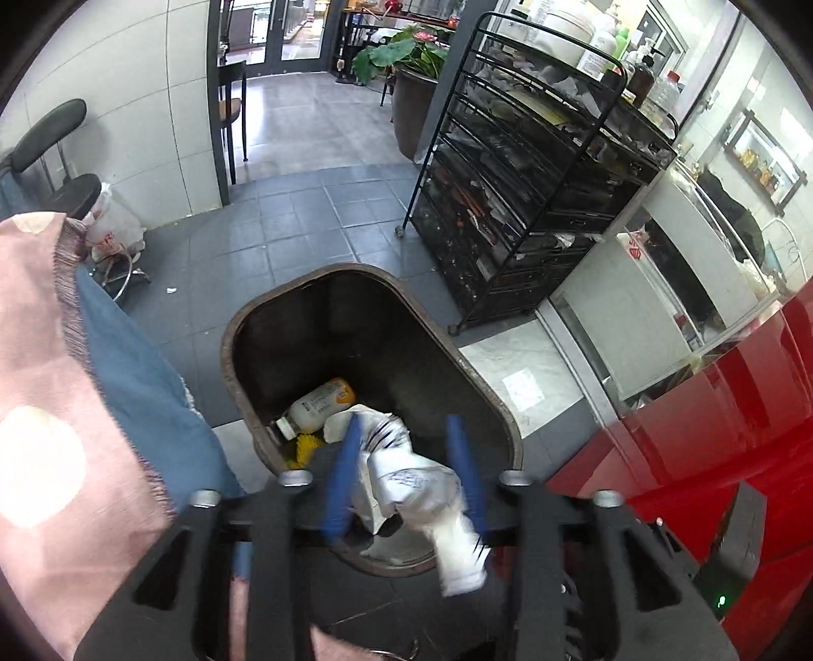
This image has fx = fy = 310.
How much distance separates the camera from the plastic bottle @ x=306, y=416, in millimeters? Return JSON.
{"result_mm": 481}
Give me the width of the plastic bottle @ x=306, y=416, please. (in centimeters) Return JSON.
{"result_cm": 5.6}
